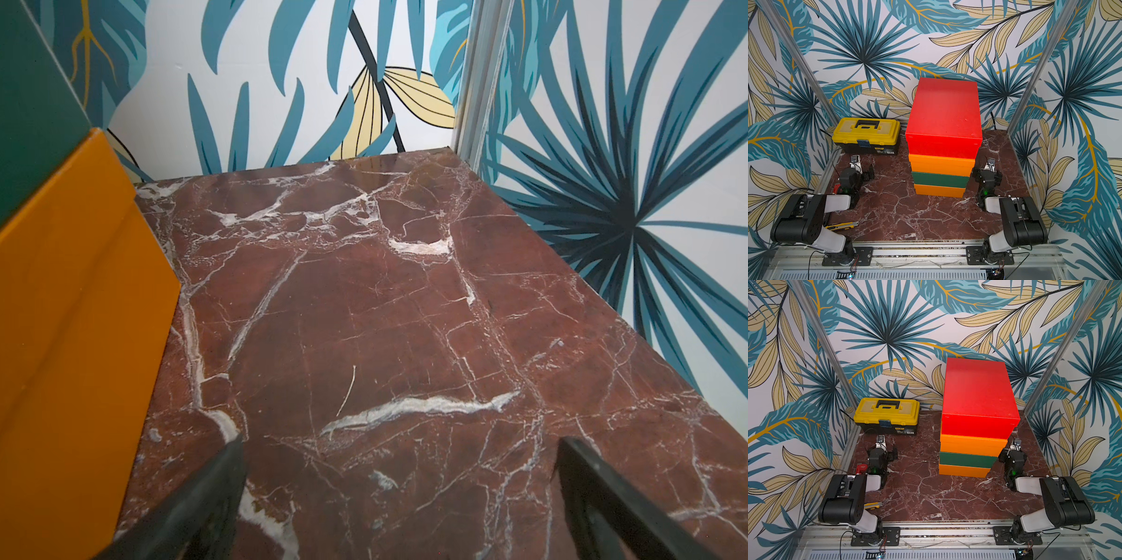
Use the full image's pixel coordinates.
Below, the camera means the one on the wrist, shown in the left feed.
remaining TCP advance to the orange shoebox @ (57, 339): 4.6 cm
planar fingertip move to the orange shoebox @ (57, 339): 14.9 cm left, 0.4 cm up
